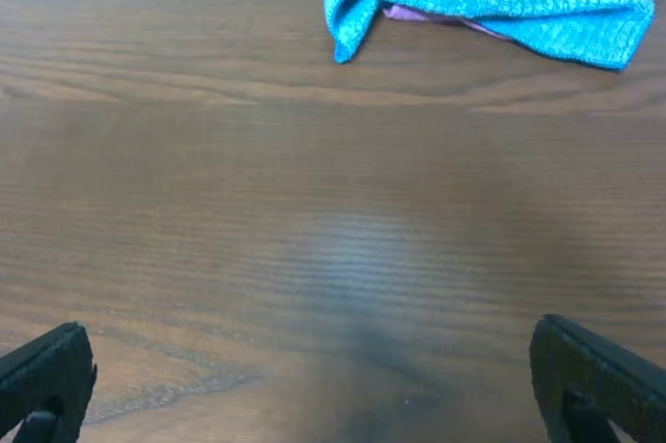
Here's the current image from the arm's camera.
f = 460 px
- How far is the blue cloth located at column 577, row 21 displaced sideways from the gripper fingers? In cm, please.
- 19.5 centimetres to the right
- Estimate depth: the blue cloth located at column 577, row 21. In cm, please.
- 32.1 centimetres
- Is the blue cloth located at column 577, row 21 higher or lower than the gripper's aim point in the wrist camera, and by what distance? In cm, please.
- 4.7 centimetres up
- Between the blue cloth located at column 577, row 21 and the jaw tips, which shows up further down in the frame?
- the jaw tips
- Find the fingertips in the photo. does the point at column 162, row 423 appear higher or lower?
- lower
